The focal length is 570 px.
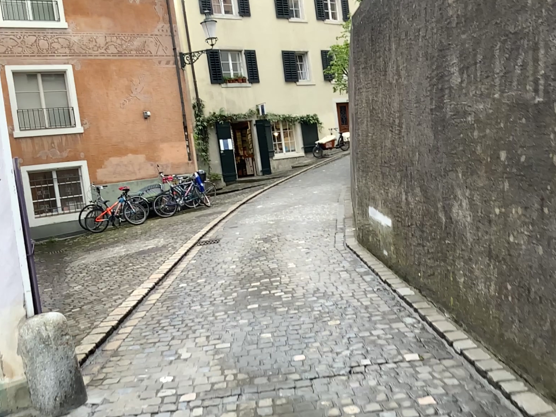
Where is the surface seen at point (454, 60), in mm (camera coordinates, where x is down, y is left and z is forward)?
(-1004, -1199, 3826)

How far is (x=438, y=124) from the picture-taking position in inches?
165

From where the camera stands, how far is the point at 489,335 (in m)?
3.47

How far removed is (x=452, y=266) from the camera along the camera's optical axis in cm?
404

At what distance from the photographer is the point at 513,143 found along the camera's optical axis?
10.1 feet

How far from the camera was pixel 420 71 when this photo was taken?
4.51 metres

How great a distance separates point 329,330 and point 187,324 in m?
1.25

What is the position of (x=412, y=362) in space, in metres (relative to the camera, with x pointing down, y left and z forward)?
(0.98, -0.86, 3.65)

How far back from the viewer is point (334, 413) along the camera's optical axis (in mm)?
3075

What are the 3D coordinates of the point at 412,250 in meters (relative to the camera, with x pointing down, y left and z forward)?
(0.36, -1.16, 4.92)

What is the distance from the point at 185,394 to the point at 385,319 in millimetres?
1763

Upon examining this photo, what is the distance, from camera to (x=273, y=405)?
3.25 metres

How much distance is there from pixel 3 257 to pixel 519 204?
114 inches

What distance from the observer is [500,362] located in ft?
10.9

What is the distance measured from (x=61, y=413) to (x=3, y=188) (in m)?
1.33

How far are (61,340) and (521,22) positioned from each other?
312cm

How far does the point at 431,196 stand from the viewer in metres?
4.41
